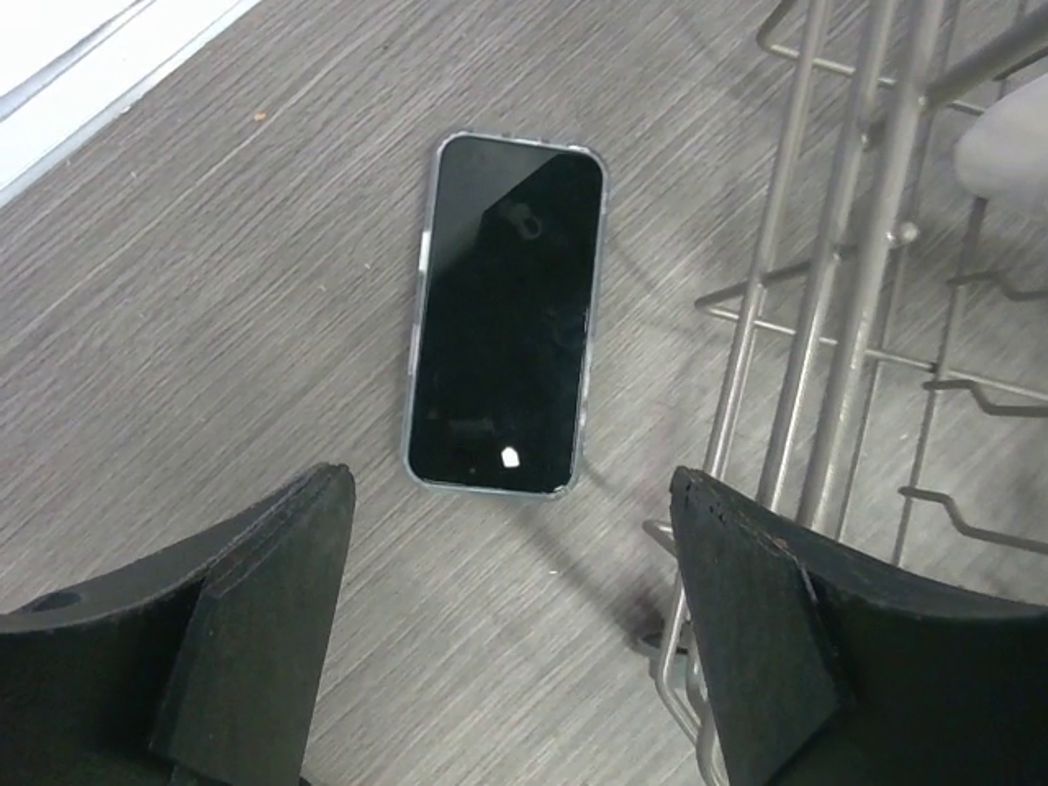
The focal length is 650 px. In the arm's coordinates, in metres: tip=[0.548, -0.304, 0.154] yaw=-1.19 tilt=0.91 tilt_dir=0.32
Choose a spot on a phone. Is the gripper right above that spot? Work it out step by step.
Phone: pixel (505, 311)
Going straight down, the gripper lands at: (491, 449)
Offset right in the image ≈ 0.005 m
Offset up in the image ≈ 0.058 m
Image right, in the arm's axes = (cos(yaw), sin(yaw)) = (cos(-1.19), sin(-1.19)) = (0.372, -0.928)
Image up, in the arm's axes = (-sin(yaw), cos(yaw)) = (0.928, 0.372)
Move = offset right * image right + offset up * image up = 0.005 * (0.372, -0.928) + 0.058 * (0.928, 0.372) = (0.056, 0.017) m
New position = tip + move = (0.548, -0.304) + (0.056, 0.017) = (0.604, -0.287) m
Length of the move = sqrt(0.056^2 + 0.017^2) = 0.059 m
Lined up (within 0.02 m)? 0.059 >= 0.02, so no
